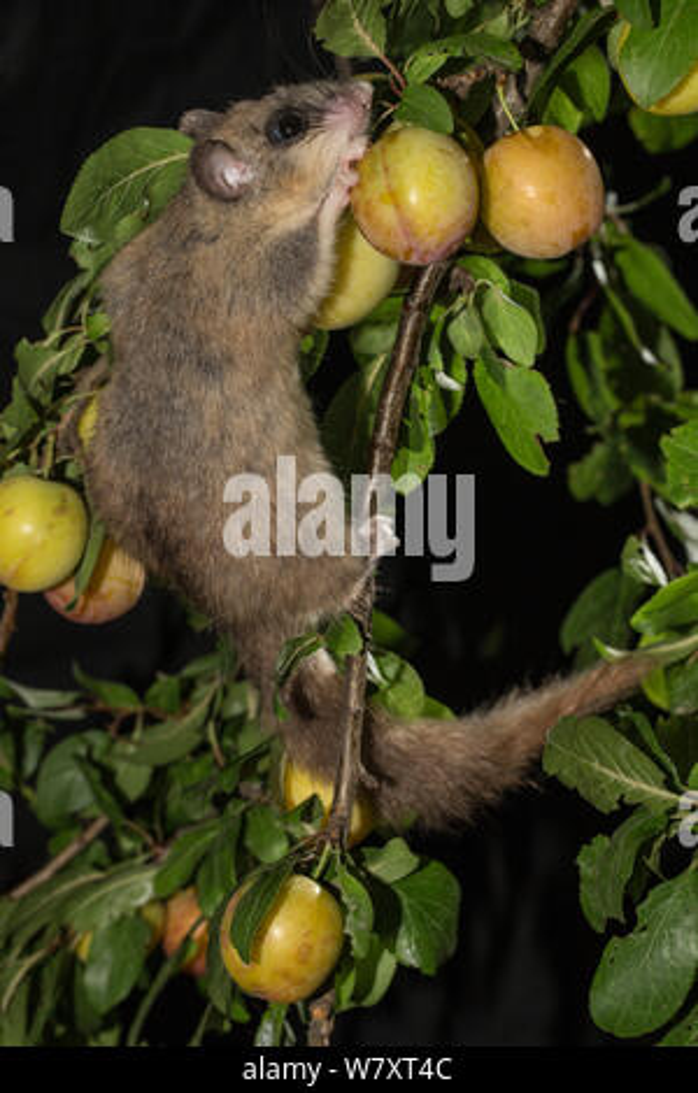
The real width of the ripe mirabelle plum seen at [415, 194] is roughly 3.0 cm.
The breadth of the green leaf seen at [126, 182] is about 2.1 cm.
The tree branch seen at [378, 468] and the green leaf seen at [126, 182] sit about 9.0 cm from each other.
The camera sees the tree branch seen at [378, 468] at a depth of 45.5 cm.
